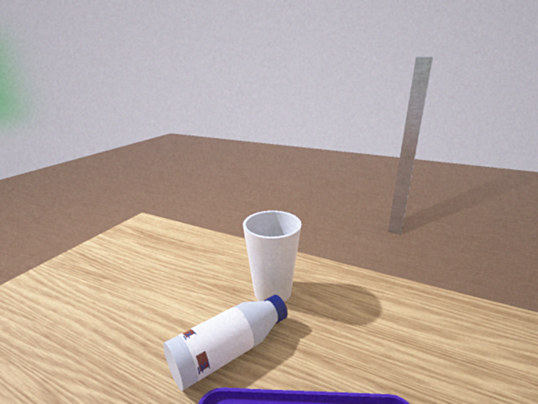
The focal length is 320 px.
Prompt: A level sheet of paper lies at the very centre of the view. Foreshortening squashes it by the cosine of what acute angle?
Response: About 66 deg

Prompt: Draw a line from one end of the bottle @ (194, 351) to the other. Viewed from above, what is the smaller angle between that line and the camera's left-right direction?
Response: About 37 deg

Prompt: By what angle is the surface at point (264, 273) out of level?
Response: About 84 deg

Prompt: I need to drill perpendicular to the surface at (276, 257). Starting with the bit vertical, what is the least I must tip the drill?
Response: About 84 deg

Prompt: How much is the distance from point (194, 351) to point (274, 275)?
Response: About 0.128m

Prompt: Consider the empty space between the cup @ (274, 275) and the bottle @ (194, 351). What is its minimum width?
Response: About 0.014m

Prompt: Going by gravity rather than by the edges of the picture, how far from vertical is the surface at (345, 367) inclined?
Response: About 90 deg

